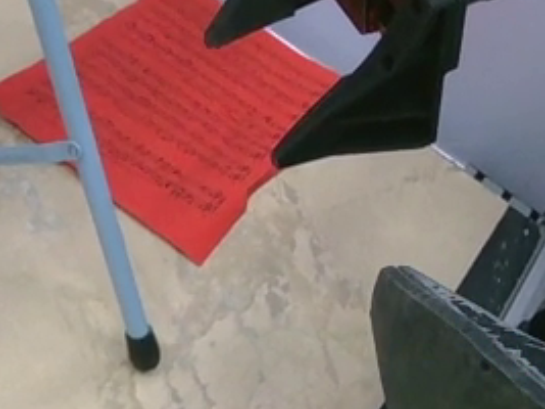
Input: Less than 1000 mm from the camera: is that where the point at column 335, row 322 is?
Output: Yep
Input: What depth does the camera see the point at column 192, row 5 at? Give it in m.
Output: Approx. 0.831 m
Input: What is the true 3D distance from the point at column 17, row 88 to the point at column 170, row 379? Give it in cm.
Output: Approx. 26.2 cm
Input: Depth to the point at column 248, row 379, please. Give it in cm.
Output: Approx. 57.6 cm
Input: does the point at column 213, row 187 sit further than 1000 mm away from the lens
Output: Nope
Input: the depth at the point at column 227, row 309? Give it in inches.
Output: Approx. 23.9 in
